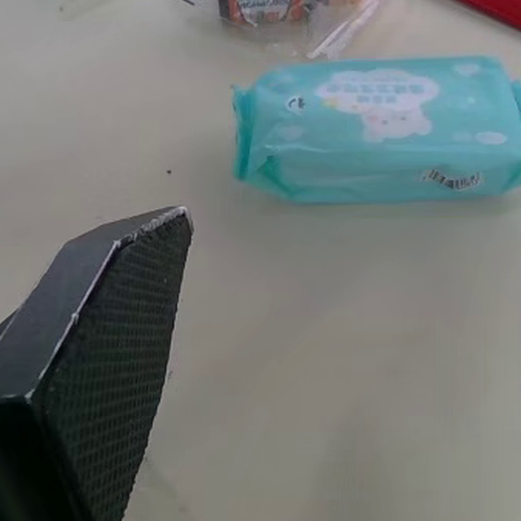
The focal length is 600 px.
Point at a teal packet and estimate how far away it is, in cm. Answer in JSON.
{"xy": [416, 128], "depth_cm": 19.1}
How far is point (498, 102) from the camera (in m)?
0.201
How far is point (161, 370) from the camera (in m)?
0.085
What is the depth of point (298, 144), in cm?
18.6
